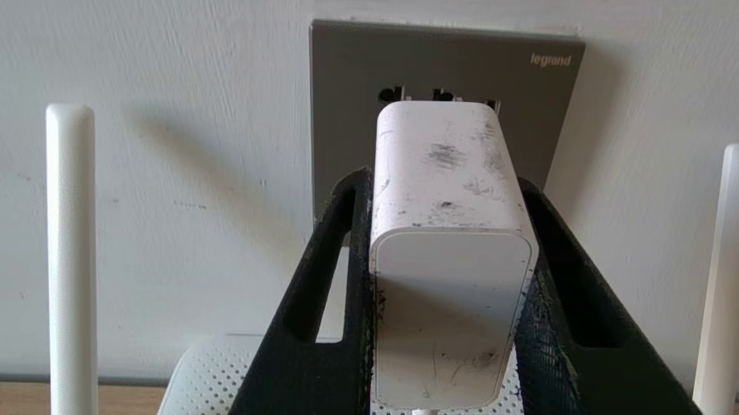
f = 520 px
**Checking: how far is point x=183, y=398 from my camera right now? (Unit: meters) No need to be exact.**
The depth is 0.22 m.

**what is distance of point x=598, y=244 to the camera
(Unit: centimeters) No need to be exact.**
Maybe 21 cm.

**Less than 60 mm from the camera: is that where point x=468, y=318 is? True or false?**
False

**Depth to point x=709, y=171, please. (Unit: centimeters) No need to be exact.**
I'd estimate 19 cm.

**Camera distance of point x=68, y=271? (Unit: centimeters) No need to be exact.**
It's 18 cm away.

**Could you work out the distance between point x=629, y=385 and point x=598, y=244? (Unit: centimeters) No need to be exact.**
About 15 cm apart.

